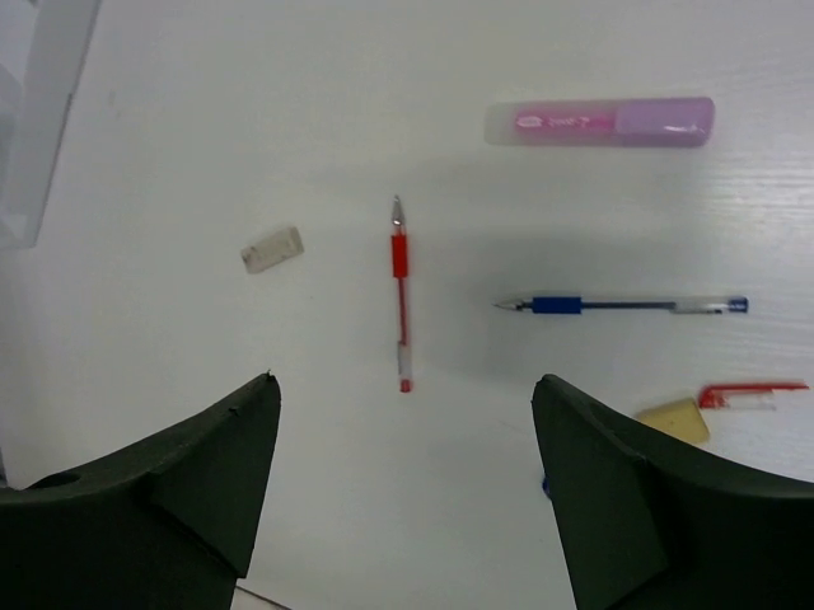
A sideways reach starts at the blue pen seen at (572, 305) and ends at the red pen seen at (400, 228). Which image direction is that, left or right?
Answer: Left.
Which side should I shove the beige eraser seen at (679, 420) from, right or left, so it slides out of the frame across the closer side edge?
Answer: Left.
In image coordinates where x increases rightward, what sign, positive or negative, does the horizontal displacement from the beige eraser to the red pen seen at (400, 228) have?
Answer: Negative.
Is the blue pen seen at (572, 305) closest to the left or right edge of the photo?
Answer: Right.
